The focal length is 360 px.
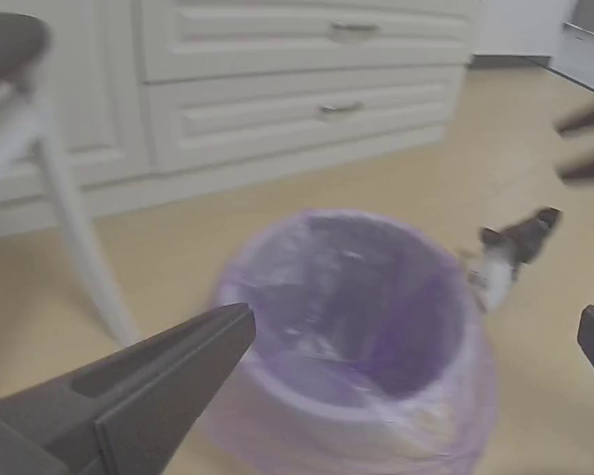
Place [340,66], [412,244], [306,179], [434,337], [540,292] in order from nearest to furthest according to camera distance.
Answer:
[434,337] < [412,244] < [540,292] < [340,66] < [306,179]

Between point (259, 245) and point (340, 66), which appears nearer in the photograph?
point (259, 245)

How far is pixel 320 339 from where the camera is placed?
0.416 m

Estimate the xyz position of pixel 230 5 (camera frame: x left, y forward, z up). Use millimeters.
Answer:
(130, 520, 364)

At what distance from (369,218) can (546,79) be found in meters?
2.127

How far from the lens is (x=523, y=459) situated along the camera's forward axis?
40.4 cm

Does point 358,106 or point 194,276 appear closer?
point 194,276

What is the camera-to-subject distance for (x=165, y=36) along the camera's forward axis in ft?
1.711

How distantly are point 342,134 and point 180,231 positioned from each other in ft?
1.359

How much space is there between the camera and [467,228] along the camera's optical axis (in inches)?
28.91

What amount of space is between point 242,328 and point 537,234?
58.0 centimetres

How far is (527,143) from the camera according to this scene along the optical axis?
1036 millimetres

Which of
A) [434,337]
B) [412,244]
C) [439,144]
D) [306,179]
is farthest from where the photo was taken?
[439,144]

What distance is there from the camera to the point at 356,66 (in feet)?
2.276

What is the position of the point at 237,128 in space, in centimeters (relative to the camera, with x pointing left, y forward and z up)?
(12.2, 70.2, 20.7)

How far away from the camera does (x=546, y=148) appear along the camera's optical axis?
102.4cm

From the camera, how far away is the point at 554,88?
1562 mm

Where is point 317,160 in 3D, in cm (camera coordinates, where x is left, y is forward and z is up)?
(-4.5, 85.0, 18.0)

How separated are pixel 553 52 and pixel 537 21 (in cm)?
45.7

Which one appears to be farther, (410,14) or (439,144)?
(439,144)

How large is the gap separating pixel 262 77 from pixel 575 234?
2.655ft

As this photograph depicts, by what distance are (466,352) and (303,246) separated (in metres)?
0.195

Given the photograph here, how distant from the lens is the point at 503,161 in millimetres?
942
